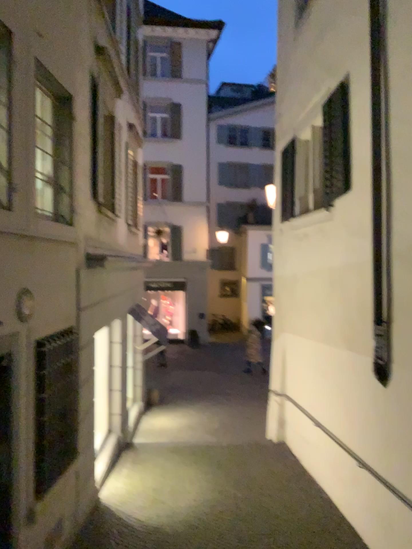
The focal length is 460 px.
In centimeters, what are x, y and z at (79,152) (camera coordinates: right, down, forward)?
(-135, -125, 491)

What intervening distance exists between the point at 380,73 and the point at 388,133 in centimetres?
62

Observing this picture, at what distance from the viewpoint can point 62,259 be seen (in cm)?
436

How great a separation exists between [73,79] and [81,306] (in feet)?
7.78

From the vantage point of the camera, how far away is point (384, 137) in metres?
4.39

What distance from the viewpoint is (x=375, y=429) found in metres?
4.71

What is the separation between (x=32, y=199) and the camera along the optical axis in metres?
3.68

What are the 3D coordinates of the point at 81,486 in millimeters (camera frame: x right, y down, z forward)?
(-1298, 2294, 4805)

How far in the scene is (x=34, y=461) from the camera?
378 centimetres

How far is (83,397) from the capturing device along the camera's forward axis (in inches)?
189

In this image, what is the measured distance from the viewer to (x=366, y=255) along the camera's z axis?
4840 mm

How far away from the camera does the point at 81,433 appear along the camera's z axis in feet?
15.6

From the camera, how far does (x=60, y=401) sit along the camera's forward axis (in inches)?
166

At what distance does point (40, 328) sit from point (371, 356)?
320 cm

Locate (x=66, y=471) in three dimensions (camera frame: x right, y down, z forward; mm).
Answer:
(-1326, 1947, 4379)
